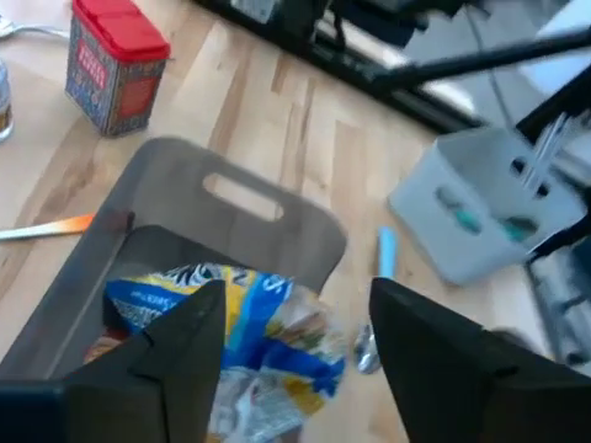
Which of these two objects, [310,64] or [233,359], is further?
[310,64]

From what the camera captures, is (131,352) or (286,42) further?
(286,42)

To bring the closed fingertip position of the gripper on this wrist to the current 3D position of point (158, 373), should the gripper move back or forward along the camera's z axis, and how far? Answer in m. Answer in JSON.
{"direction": "back", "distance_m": 0.052}

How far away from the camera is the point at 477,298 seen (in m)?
0.429

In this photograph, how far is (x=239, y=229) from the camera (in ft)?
0.973

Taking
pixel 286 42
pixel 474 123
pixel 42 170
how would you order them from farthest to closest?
pixel 474 123 > pixel 286 42 > pixel 42 170

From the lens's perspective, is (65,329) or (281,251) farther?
(281,251)

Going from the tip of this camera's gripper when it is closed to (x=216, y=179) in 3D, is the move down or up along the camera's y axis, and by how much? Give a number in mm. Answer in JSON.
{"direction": "up", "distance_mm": 49}

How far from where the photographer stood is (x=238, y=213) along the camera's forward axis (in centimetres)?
28.1

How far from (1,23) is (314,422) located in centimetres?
39.3

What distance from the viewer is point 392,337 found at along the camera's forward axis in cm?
9.3

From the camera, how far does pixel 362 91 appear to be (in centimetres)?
55.7

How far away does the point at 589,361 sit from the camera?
6.266 ft

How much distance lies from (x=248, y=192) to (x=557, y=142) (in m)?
0.480

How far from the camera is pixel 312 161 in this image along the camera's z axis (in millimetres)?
422

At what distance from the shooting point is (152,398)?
2.11 inches

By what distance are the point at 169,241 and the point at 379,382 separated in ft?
0.633

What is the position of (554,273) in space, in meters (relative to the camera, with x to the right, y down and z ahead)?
(1.253, 0.255, 2.029)

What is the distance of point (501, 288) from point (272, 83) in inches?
13.70

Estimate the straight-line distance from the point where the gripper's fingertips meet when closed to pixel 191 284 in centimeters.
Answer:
6.8

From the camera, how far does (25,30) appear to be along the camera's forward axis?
1.073ft

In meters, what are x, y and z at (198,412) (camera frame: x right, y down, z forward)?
(-0.019, 0.038, 0.077)

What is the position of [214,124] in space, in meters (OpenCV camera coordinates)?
(-0.078, -0.093, 0.381)

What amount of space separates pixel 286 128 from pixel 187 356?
384 millimetres

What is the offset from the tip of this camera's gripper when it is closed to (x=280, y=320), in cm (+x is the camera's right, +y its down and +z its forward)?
(-0.8, 2.4, 6.9)

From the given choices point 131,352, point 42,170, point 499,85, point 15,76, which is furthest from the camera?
point 499,85

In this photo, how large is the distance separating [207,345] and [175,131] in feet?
0.991
